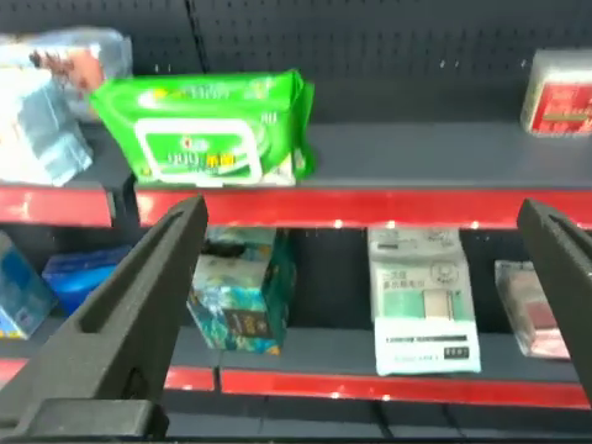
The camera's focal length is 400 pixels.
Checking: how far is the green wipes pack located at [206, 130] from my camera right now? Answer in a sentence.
I'd estimate 15.3 inches.
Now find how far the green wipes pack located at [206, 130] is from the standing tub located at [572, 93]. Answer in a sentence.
I get 15.5 inches.
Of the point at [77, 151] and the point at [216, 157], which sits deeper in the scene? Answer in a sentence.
The point at [77, 151], it's more distant.
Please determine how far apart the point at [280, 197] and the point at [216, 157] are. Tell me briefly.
Estimated: 3.1 inches.
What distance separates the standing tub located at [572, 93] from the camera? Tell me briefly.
16.8 inches or so.
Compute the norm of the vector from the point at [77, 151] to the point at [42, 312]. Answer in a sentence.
The distance is about 26.2 inches.
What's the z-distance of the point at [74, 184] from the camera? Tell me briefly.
Around 19.2 inches.
